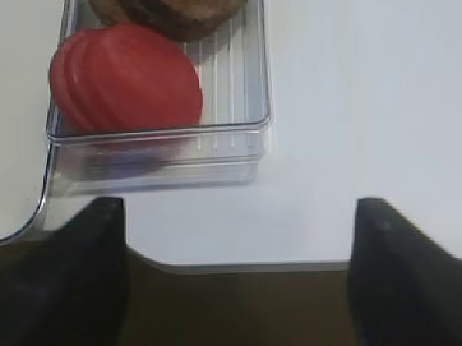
**Relative to where the hand is now, is the red tomato slice at pixel x=144, y=87 left or right?
a) right
b) left**
b) left

**How deep is the red tomato slice at pixel x=144, y=87 relative to the fingertips, in the gripper's pointing direction?
a) 253 millimeters
b) 527 millimeters
c) 1098 millimeters**
a) 253 millimeters

